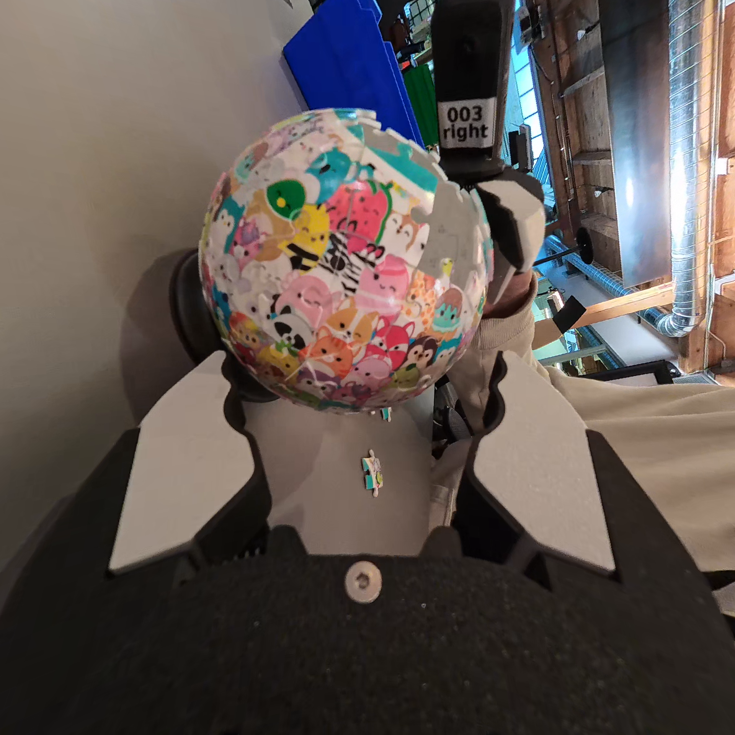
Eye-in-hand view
Seen from the camera, which is farther off, pixel (296, 102) or pixel (209, 478)?
[A] pixel (296, 102) [B] pixel (209, 478)
A
pixel (464, 157) vs pixel (12, 288), which is further away
[A] pixel (12, 288) [B] pixel (464, 157)
B
Estimate depth: pixel (675, 219).
[A] 303.3 centimetres [B] 154.1 centimetres [C] 597.0 centimetres
A
i need the depth for pixel (25, 250)
[A] 19.5 centimetres [B] 9.8 centimetres [C] 2.5 centimetres [D] 5.0 centimetres
B
Depth estimate for pixel (639, 222), please.
[A] 183.3 centimetres [B] 353.3 centimetres
B
